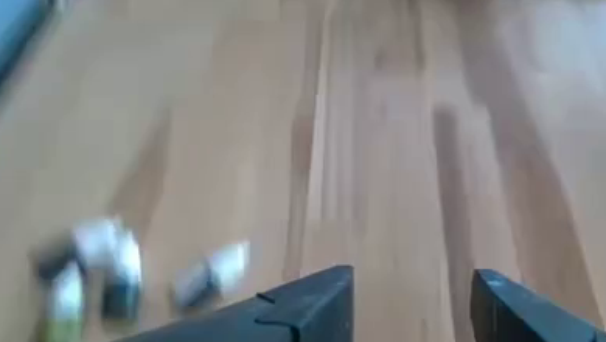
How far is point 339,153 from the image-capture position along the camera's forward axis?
0.355 metres

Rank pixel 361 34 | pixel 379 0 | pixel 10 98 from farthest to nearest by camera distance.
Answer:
pixel 379 0
pixel 361 34
pixel 10 98

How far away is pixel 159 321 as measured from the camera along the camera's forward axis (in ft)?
0.918

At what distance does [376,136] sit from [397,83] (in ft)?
0.202

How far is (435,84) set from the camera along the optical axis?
15.73 inches

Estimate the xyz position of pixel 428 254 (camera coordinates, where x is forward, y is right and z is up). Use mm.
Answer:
(299, 77, -51)

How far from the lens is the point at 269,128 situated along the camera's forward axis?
0.373 m

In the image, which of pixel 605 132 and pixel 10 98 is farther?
pixel 10 98

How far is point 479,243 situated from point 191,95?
0.236m

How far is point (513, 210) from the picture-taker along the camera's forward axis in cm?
31.8

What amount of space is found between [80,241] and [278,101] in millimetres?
168

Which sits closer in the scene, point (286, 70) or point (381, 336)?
point (381, 336)

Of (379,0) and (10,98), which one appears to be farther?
(379,0)

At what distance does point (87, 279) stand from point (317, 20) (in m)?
0.284

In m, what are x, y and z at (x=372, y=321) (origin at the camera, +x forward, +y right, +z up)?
(0.273, 0.039, -0.083)

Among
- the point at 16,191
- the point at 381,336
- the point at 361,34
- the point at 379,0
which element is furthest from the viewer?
the point at 379,0

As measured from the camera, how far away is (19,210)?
1.091 feet

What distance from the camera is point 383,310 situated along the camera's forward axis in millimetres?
277

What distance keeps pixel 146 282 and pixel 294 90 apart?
18.1 centimetres

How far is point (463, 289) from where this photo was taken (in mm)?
283

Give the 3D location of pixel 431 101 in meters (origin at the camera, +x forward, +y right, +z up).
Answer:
(0.388, 0.100, 0.054)

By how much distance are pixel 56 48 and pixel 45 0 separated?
0.072m

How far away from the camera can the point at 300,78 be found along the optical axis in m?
0.408
